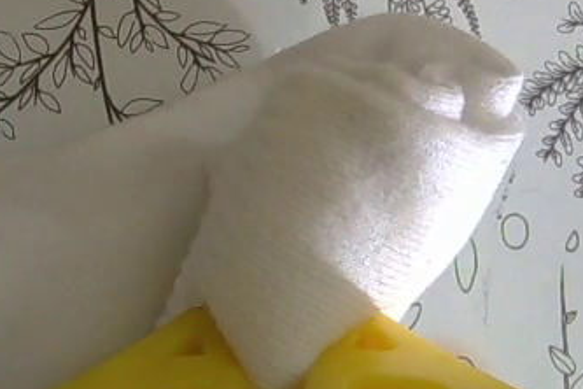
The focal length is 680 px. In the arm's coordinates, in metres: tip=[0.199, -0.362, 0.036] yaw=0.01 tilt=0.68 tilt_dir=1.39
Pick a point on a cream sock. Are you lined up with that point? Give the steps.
Cream sock: at (363, 151)
Where the gripper would land if lowered straight down: (255, 332)
Error right in the image ≈ 0.006 m
Error up in the image ≈ 0.025 m
Image right, in the arm's axes = (cos(yaw), sin(yaw)) = (cos(0.01), sin(0.01)) = (1.000, 0.010)
Image up, in the arm's axes = (-sin(yaw), cos(yaw)) = (-0.010, 1.000)
Move = error right * image right + error up * image up = 0.006 * (1.000, 0.010) + 0.025 * (-0.010, 1.000) = (0.006, 0.025) m
Goal = tip + move = (0.199, -0.362) + (0.006, 0.025) = (0.205, -0.337) m
Distance to move = sqrt(0.006^2 + 0.025^2) = 0.026 m
Lined up (within 0.02 m)? 0.026 >= 0.02, so no
